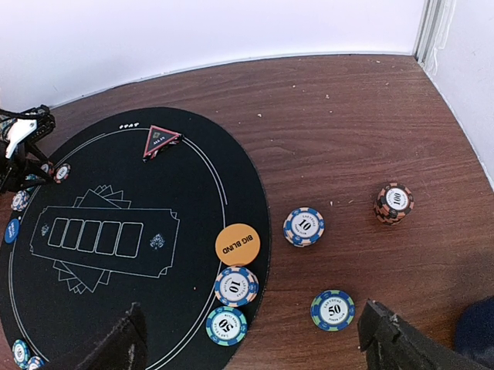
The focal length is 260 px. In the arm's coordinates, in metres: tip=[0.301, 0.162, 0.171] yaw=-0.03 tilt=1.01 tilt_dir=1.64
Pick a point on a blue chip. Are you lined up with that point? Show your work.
Blue chip: pixel (333, 307)
Going straight down, the gripper lands at: (280, 330)
Error right in the picture ~ 0.051 m
Error up in the picture ~ 0.018 m
Picture right, in the arm's axes = (cos(yaw), sin(yaw)) = (cos(-0.03), sin(-0.03)) = (1.000, -0.030)
Picture up, in the arm's axes = (-sin(yaw), cos(yaw)) = (0.030, 1.000)
Move = error right * picture right + error up * picture up = 0.051 * (1.000, -0.030) + 0.018 * (0.030, 1.000) = (0.052, 0.016) m
Goal = tip + move = (0.301, 0.162) + (0.052, 0.016) = (0.353, 0.178) m
Length of the move = sqrt(0.052**2 + 0.016**2) = 0.054 m
Lined up (within 0.02 m)? 0.054 >= 0.02, so no
